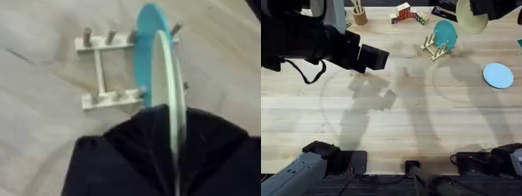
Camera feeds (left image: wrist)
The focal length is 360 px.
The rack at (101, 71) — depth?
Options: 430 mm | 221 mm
430 mm
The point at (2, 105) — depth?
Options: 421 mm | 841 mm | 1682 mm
421 mm
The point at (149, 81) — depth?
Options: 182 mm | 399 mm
399 mm
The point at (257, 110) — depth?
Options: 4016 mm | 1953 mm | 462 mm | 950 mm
462 mm
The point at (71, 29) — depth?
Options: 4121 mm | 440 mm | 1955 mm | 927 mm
440 mm
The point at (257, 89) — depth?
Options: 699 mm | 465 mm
465 mm
